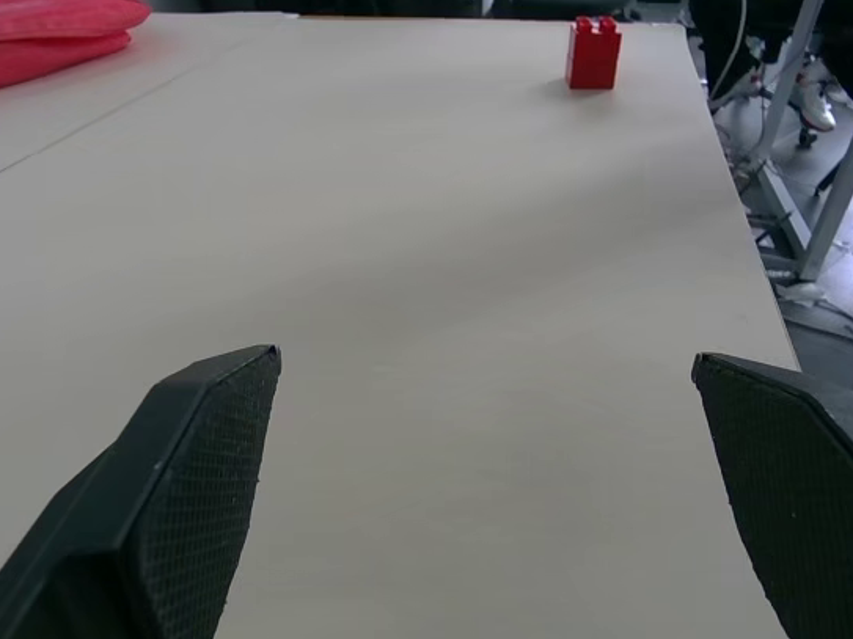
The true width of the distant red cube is 3.6 centimeters.
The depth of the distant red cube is 45.0 centimeters.
